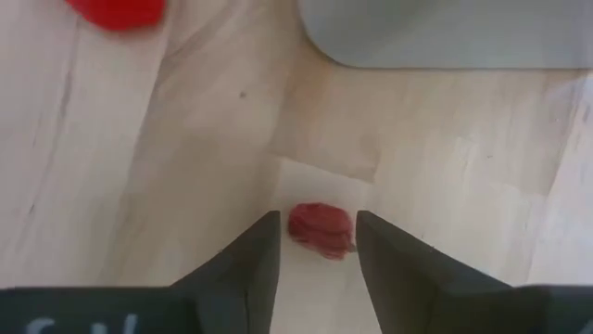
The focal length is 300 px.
Give the depth of the small red fruit at pixel (319, 230) relative to the camera. Answer: 118 mm
Along the viewing direction, how far away is the spot at (112, 119)? Answer: 106 mm
Which is further into the scene, the spot at (328, 227) or the spot at (498, 143)? Answer: The spot at (498, 143)
